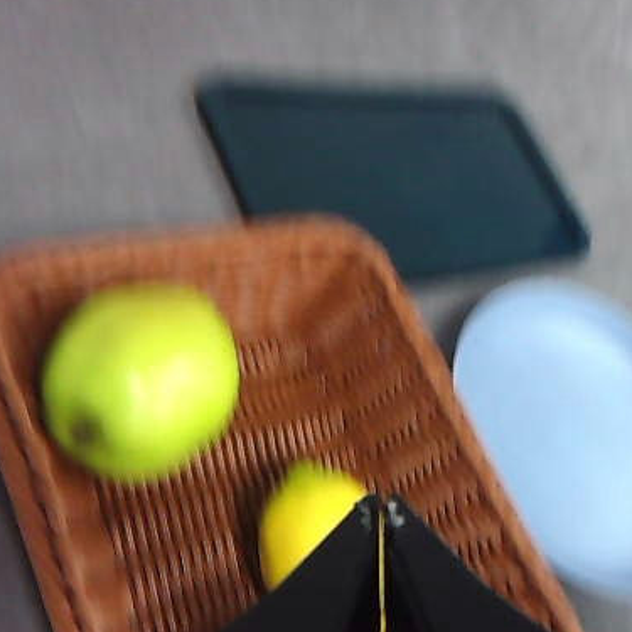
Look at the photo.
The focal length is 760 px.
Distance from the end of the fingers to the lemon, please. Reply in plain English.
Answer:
I'd put it at 7.2 inches.
